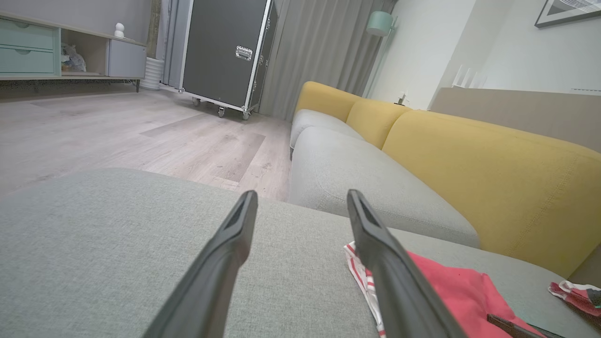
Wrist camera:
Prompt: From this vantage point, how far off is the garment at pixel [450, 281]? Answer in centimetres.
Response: 25.8 centimetres or so.

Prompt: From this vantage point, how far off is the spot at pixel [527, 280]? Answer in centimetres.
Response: 41.1 centimetres or so.

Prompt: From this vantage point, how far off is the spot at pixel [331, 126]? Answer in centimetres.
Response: 189.4 centimetres or so.

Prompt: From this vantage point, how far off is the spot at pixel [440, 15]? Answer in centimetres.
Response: 190.4 centimetres or so.

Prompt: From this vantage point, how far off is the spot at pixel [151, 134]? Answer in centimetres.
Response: 147.6 centimetres or so.

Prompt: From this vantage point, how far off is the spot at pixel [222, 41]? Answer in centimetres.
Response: 221.1 centimetres or so.

